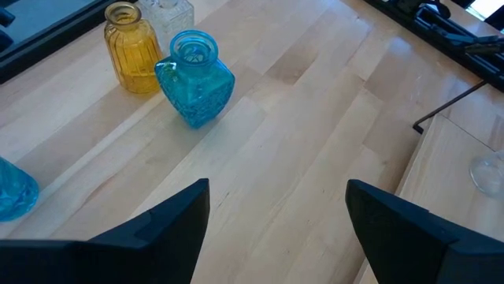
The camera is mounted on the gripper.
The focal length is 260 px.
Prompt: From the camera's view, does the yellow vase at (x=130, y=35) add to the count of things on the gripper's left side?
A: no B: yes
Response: B

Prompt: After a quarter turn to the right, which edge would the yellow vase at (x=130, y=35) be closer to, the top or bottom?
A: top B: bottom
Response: A

